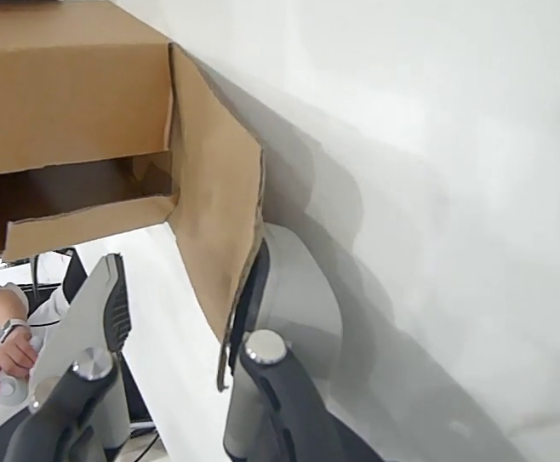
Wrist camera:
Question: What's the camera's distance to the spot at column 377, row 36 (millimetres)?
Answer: 80

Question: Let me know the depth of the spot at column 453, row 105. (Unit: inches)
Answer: 2.8

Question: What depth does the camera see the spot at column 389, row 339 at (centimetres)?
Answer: 9.4

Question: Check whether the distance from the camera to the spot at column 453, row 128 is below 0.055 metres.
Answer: No.

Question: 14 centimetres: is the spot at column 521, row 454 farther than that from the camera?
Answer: No.

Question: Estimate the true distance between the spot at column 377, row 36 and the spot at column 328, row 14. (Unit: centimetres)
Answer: 1.4

